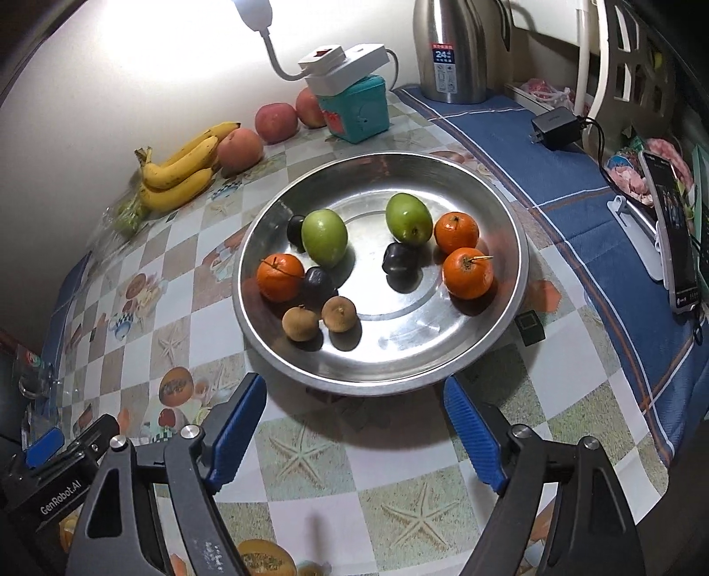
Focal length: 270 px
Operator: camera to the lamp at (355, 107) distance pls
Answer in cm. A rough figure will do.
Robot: 27 centimetres
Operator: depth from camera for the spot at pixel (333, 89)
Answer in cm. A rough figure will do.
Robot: 24 centimetres
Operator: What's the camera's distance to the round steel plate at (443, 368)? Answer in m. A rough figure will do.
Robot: 0.14 metres
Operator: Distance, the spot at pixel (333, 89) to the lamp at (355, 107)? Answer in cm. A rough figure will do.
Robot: 4 centimetres
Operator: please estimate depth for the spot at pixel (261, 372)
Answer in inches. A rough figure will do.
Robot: 8 inches
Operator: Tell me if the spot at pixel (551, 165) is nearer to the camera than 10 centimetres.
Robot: no
